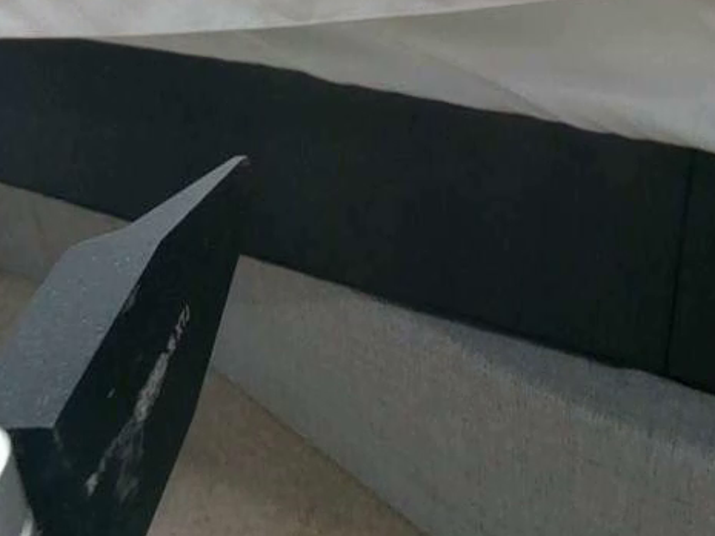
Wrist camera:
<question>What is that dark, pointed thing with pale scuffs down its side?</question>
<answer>A gripper finger</answer>
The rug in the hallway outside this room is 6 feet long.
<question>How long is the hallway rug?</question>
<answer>The hallway rug is 6 feet long.</answer>
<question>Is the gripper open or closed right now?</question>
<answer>Can't tell from this view</answer>
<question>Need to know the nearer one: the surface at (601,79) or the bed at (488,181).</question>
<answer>The surface at (601,79).</answer>
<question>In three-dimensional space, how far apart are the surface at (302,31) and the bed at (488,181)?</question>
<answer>Around 13.8 centimeters.</answer>
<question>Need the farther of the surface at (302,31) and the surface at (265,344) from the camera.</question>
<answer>The surface at (265,344).</answer>
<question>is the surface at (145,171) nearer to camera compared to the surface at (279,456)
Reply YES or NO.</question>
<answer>YES.</answer>
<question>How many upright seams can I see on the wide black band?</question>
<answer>There is one upright seam, over on the right.</answer>
